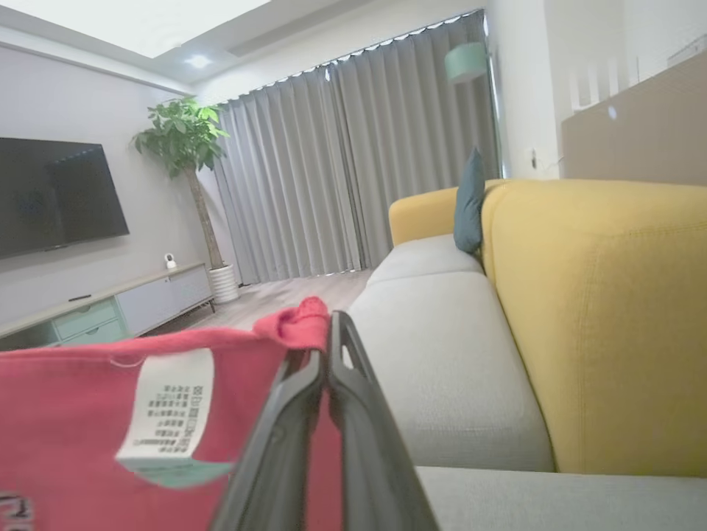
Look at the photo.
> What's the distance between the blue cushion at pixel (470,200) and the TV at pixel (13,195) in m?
2.72 metres
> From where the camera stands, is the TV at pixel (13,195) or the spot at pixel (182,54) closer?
The TV at pixel (13,195)
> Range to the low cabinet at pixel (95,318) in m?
2.21 metres
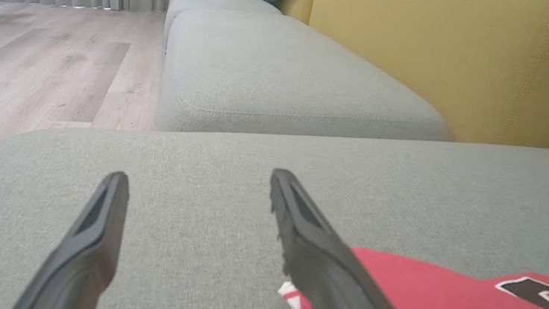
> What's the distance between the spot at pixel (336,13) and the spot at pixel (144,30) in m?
1.77 metres
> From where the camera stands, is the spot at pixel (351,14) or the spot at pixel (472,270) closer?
The spot at pixel (472,270)
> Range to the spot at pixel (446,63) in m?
0.87 metres
